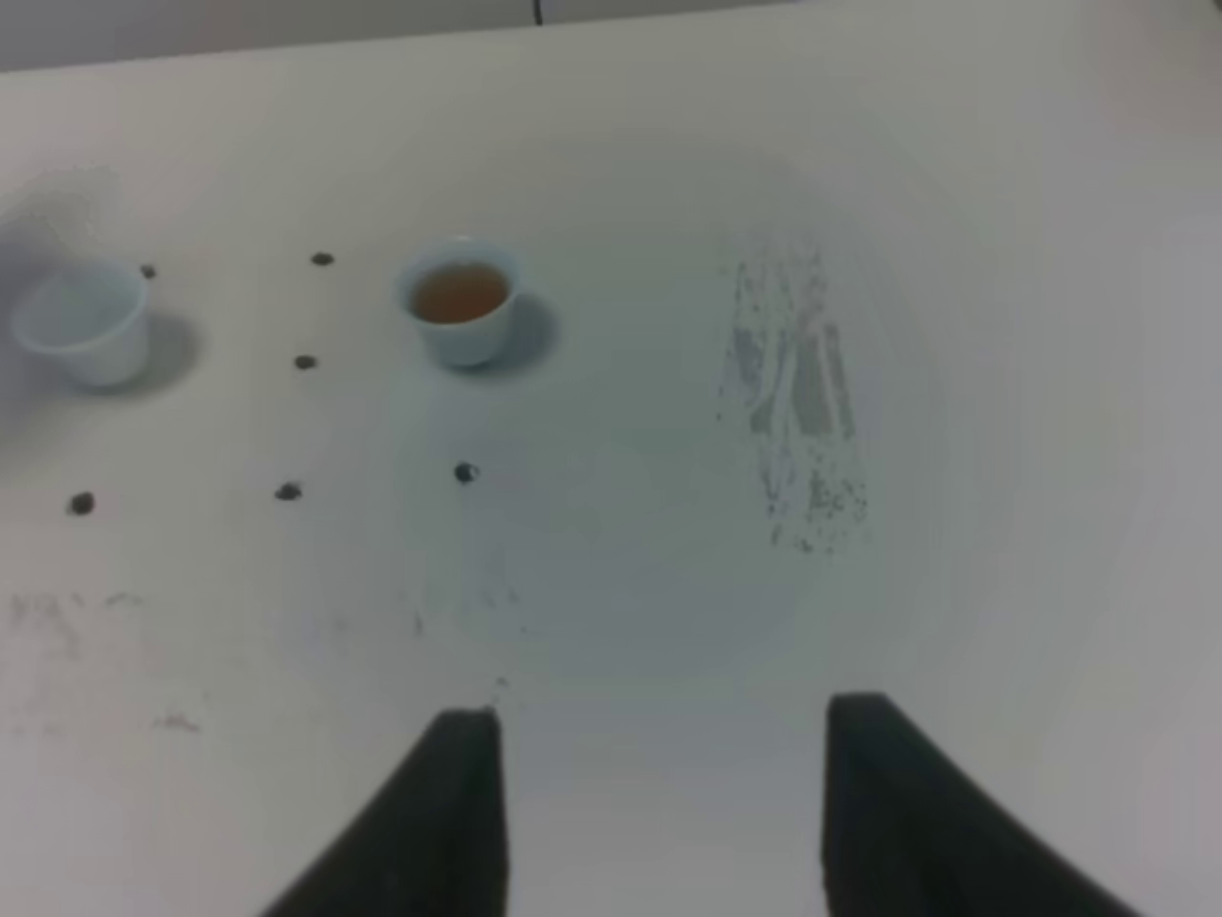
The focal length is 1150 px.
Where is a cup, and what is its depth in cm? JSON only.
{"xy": [461, 342], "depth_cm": 48.1}
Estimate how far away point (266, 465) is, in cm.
48.1
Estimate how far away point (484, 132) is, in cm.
63.0
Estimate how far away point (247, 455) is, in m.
0.49
